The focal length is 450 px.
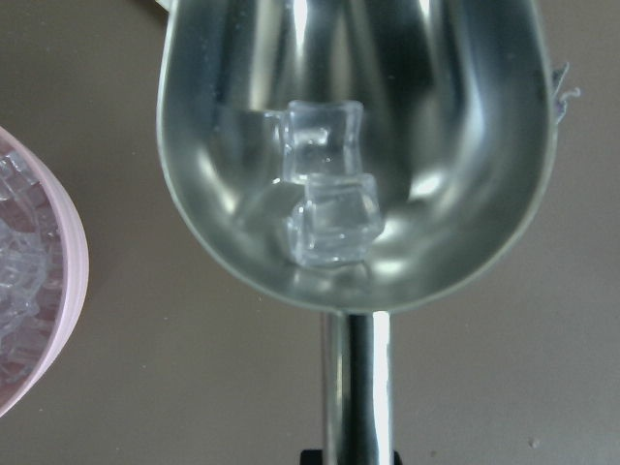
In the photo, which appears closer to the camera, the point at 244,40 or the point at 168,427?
the point at 244,40

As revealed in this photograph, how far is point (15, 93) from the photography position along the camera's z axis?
340 mm

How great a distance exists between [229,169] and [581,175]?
1.035 feet

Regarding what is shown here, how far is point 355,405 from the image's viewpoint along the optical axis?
4.48 inches

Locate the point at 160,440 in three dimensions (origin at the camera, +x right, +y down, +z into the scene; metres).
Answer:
(-0.111, 0.154, 0.330)

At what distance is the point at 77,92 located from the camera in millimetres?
343

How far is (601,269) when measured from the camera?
35.5cm

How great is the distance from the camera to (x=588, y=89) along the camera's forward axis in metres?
0.362

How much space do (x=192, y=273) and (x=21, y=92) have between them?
190 mm

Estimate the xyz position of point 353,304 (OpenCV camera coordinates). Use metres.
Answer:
(0.017, 0.030, 0.182)

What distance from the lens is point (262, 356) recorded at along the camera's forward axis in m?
0.337

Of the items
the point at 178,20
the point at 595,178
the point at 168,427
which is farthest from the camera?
the point at 595,178

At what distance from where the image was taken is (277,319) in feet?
1.115

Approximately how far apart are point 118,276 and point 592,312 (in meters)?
0.368

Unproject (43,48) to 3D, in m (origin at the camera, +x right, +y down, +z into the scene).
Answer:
(-0.206, -0.140, 0.344)

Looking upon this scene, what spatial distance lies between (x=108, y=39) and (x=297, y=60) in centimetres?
25.8

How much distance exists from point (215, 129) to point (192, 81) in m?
0.017

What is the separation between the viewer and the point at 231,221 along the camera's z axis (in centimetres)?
16.5

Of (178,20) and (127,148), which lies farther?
(127,148)

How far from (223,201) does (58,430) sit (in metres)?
0.272

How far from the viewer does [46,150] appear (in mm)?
339

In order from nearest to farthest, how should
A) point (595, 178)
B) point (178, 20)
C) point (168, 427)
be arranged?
1. point (178, 20)
2. point (168, 427)
3. point (595, 178)

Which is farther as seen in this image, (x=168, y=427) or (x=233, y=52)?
(x=168, y=427)
